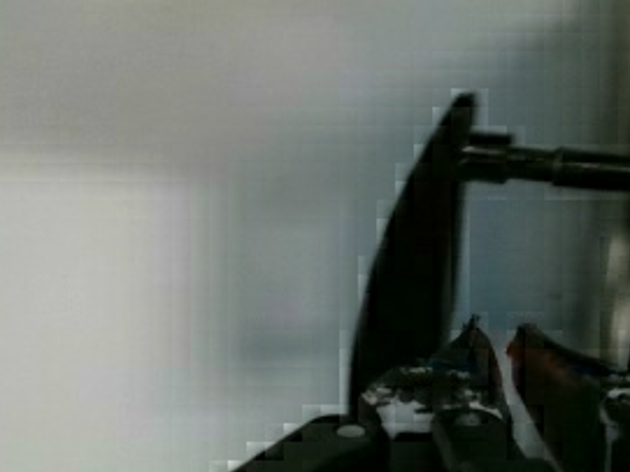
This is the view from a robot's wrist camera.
Taking depth into account, point column 449, row 417 and point column 584, row 470 are 35 mm apart.
The camera is separated from point column 449, row 417 by 112 mm.
The camera is separated from point column 584, row 470 by 128 mm.
The distance from the camera to point column 338, row 459 is 100 mm.
Looking through the camera, point column 605, row 412 is about 120 mm away.
As far as I can tell, point column 582, row 384 is 132 mm from the camera.
